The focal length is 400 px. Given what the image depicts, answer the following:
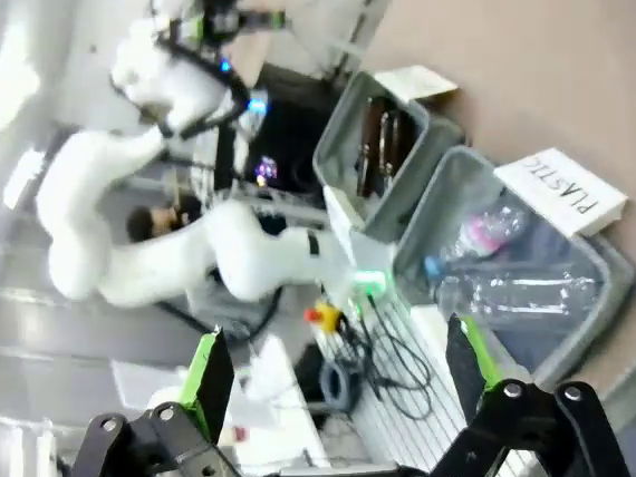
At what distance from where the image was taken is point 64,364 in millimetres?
2527

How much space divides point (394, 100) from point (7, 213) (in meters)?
3.85

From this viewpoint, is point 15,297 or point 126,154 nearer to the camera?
point 126,154

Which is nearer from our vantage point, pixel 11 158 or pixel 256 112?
pixel 256 112

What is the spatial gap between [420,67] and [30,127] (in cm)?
434.1

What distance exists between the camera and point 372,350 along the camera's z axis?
931 millimetres

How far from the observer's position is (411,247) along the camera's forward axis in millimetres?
579

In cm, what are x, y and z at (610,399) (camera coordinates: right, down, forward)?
(29.7, 16.3, 31.4)

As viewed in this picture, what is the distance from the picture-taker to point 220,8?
48.4 centimetres

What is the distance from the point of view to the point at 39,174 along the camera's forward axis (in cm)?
361.8

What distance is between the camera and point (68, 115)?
15.417ft

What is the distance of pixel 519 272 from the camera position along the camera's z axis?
1.542 ft

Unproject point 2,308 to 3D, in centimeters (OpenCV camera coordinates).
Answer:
(-248.6, 54.7, 249.7)

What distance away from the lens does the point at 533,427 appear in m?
0.09

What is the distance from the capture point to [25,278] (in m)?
2.78

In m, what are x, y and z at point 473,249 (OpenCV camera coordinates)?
(0.201, 0.014, 0.502)

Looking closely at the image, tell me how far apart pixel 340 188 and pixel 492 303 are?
0.40 m

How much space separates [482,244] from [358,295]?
1.581ft

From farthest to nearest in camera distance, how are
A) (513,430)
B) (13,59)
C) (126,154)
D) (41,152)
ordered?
(41,152), (13,59), (126,154), (513,430)

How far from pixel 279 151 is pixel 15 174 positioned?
3.12 meters

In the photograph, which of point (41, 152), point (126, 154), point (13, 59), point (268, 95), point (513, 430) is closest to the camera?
point (513, 430)

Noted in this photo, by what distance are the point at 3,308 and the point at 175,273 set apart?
2.83 m

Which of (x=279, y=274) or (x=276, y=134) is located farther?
(x=276, y=134)
